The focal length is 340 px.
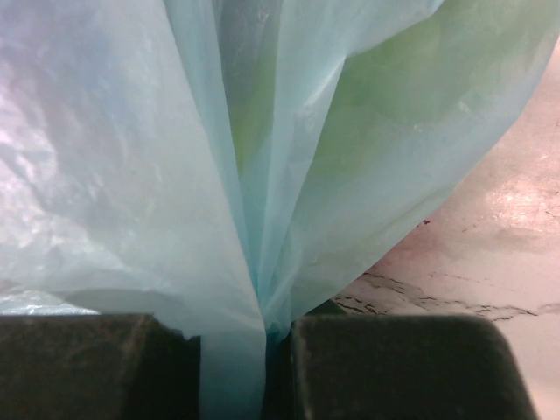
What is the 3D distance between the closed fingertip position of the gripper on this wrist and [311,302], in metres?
0.06

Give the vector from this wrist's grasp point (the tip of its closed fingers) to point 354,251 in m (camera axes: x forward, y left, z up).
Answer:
(-0.028, -0.031, 0.006)

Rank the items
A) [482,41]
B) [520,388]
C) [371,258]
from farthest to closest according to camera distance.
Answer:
[371,258], [482,41], [520,388]

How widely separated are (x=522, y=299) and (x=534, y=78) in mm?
70

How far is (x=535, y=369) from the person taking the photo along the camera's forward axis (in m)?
0.12

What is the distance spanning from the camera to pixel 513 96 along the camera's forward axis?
96 millimetres

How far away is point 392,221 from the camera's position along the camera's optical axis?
0.12 m

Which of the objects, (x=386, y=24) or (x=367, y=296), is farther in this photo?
(x=367, y=296)

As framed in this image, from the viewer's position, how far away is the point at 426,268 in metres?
0.13

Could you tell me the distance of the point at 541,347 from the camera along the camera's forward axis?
4.55 inches

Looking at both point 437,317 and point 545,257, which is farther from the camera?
point 545,257

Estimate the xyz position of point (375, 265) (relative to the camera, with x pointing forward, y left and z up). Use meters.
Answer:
(0.135, -0.037, -0.021)

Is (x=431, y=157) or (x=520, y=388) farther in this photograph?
(x=431, y=157)

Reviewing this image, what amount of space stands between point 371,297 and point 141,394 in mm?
117

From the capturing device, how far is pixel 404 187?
11.3 cm

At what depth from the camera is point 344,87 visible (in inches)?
4.31

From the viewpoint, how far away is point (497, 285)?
11.6cm

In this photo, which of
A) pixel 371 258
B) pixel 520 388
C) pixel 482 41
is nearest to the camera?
pixel 520 388

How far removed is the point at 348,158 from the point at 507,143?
0.05 metres

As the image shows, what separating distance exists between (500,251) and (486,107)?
4.7cm

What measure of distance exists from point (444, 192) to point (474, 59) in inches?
1.57

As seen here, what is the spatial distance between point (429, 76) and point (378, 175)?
0.108ft

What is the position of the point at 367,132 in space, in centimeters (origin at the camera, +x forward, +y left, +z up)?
(11.2, -2.8, 2.6)

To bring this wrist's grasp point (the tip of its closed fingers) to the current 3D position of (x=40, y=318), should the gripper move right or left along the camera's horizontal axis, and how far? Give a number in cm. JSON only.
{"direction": "left", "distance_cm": 1.8}

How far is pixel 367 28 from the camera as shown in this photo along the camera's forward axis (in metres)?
0.10

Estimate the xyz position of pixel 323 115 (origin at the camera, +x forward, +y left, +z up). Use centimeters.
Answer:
(11.1, -1.3, 3.1)
